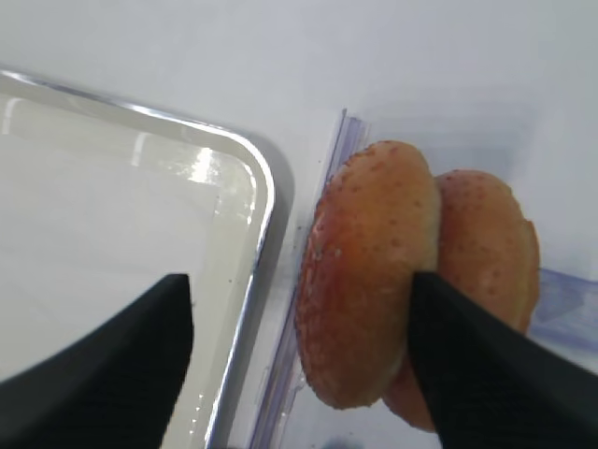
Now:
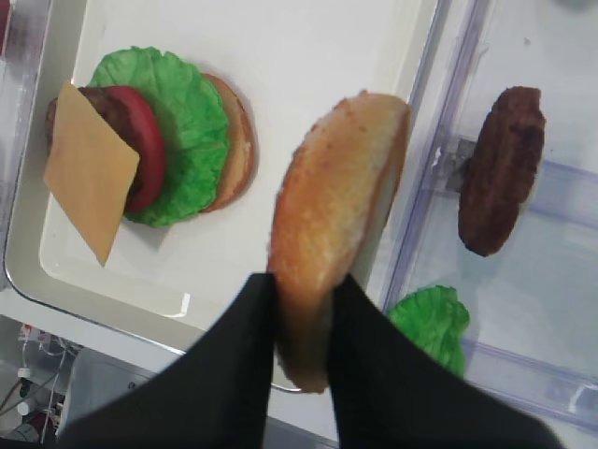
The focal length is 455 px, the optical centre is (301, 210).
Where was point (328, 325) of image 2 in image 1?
on the gripper
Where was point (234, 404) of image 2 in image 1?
on the gripper
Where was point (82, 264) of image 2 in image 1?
out of view
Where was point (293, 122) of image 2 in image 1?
out of view
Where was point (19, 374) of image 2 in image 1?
out of view
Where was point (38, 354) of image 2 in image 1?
out of view
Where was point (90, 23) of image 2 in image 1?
out of view
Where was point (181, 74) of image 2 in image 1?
out of view
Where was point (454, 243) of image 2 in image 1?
out of view
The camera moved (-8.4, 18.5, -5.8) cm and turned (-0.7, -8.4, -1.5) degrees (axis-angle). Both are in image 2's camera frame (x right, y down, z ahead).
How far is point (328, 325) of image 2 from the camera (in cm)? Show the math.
In image 1: it moves with the camera, so can't triangulate
Estimated depth: about 11.3 cm
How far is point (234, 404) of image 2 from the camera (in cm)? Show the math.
In image 1: it moves with the camera, so can't triangulate
Estimated depth: about 6.3 cm
